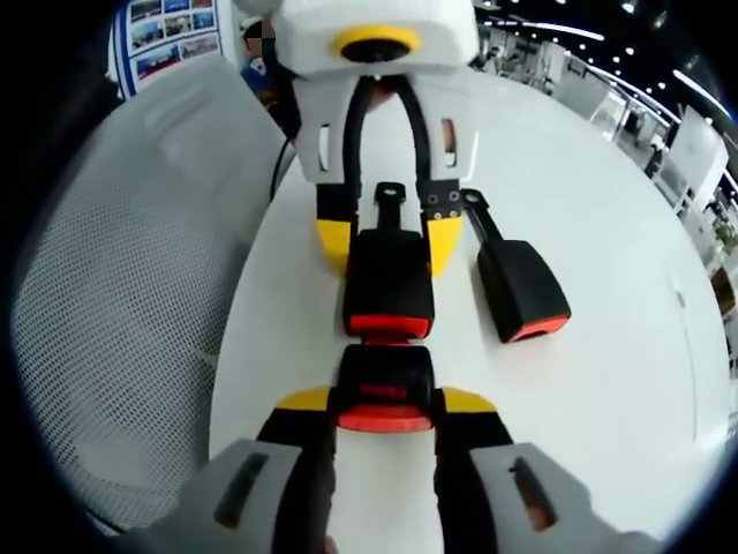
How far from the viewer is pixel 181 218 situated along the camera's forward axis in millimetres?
147

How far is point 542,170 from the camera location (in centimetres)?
27.4

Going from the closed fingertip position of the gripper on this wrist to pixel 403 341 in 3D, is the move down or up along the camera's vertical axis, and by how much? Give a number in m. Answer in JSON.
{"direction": "up", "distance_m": 0.029}

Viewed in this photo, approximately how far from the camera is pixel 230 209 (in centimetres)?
20.1

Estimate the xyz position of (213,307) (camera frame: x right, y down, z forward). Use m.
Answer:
(-0.137, 0.021, 0.172)

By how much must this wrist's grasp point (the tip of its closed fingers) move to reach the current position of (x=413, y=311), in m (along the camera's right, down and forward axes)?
(0.015, -0.047, 0.001)

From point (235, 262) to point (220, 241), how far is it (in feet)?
0.083

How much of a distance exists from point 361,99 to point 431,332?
14.3cm

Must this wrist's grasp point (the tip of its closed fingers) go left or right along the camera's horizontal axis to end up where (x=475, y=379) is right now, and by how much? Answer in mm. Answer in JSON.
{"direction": "right", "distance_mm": 57}

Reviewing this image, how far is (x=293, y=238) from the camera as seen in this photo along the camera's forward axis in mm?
196

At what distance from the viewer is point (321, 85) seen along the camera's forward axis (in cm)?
9.0

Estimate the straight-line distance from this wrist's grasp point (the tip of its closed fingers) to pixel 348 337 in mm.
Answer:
43

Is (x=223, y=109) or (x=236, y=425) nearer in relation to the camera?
(x=236, y=425)

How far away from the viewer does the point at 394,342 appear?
0.133m

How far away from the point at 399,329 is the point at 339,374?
1.60 inches

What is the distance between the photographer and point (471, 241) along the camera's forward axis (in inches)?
7.57

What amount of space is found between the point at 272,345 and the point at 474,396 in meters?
0.124

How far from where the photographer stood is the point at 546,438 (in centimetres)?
10.7

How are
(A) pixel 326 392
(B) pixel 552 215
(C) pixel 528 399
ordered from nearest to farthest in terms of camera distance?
(A) pixel 326 392, (C) pixel 528 399, (B) pixel 552 215

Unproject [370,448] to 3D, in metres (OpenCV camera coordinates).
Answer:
(-0.003, 0.092, 0.114)

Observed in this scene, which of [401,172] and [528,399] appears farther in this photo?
[401,172]

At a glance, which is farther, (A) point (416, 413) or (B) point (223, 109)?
(B) point (223, 109)

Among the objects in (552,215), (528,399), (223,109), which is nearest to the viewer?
(528,399)

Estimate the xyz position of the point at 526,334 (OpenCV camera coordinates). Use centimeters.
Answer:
(9.5, 3.2, 13.2)

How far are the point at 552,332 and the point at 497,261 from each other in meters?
0.073

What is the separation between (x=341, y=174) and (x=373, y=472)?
0.165 meters

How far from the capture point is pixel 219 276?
184mm
